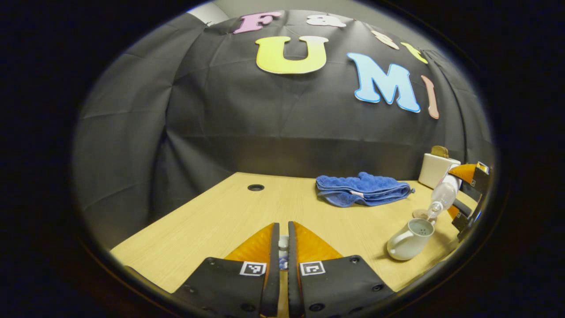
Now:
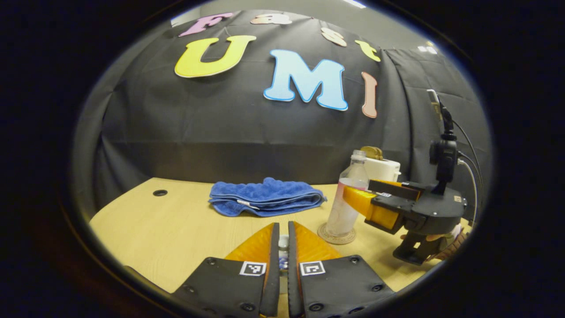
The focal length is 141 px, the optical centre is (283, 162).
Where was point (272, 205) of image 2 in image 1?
[376, 196]
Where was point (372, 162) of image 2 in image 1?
[442, 160]
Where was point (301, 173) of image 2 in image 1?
[385, 169]
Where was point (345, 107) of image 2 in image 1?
[418, 110]
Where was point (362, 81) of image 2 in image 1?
[424, 84]
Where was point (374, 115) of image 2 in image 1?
[437, 116]
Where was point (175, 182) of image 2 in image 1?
[266, 177]
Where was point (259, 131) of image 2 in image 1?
[355, 129]
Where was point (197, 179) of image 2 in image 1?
[288, 173]
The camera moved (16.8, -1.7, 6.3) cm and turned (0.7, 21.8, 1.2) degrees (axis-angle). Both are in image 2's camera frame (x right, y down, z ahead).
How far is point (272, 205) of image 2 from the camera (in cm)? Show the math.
Match in image 1: (376, 196)
Lens distortion: too large to triangulate
Depth by eye ≈ 37.5 cm
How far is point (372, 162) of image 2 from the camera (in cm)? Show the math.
Match in image 1: (442, 160)
Lens distortion: too large to triangulate
Depth by eye ≈ 43.6 cm
